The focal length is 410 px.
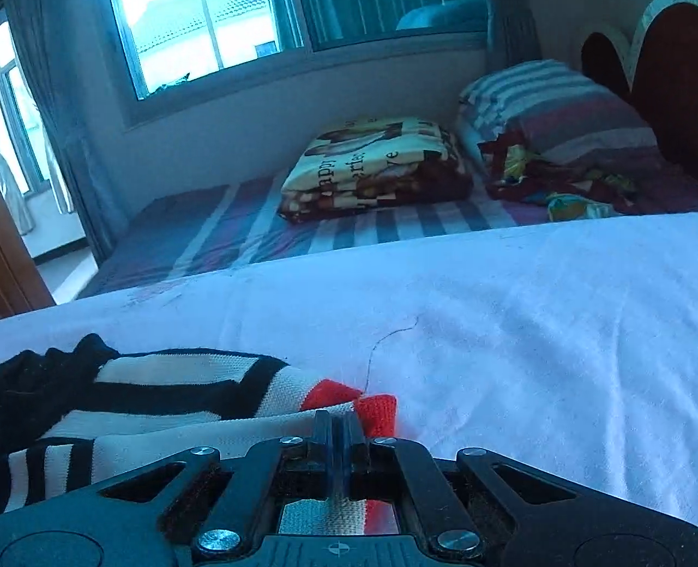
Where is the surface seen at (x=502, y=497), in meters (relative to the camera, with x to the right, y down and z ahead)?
(0.029, 0.038, 0.063)

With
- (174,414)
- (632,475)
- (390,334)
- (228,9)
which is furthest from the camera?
(228,9)

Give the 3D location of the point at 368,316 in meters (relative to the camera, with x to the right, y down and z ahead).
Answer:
(0.010, 0.018, 0.218)

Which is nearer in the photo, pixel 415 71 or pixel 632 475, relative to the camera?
pixel 632 475

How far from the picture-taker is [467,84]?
4.668 feet

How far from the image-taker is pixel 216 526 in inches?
2.14

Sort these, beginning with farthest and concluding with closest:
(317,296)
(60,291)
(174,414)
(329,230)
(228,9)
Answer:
(60,291), (228,9), (329,230), (317,296), (174,414)

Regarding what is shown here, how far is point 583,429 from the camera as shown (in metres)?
0.132

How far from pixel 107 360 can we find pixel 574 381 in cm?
25.7

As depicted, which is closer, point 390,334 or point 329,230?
point 390,334

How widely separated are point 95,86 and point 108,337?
171.9cm

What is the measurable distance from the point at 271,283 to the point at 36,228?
3.936 m

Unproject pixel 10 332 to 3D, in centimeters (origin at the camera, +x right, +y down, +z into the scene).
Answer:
(-35.1, 4.0, 30.9)

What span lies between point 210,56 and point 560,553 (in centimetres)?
194.5

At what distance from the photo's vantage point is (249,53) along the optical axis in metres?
1.535

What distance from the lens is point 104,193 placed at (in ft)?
5.017

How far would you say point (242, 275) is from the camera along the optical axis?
28.9 centimetres

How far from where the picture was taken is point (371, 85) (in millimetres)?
1442

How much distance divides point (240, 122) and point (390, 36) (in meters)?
0.694

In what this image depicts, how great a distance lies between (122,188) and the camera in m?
1.604

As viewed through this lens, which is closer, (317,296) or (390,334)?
(390,334)

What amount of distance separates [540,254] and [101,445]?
0.897ft

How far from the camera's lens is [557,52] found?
1.304 meters
